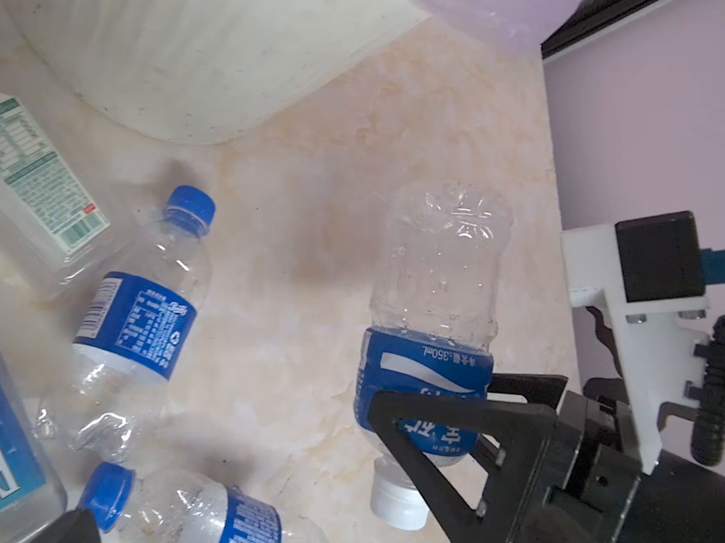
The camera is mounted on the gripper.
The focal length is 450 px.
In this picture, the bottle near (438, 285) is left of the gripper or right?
Right
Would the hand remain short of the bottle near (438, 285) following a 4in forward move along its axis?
Yes
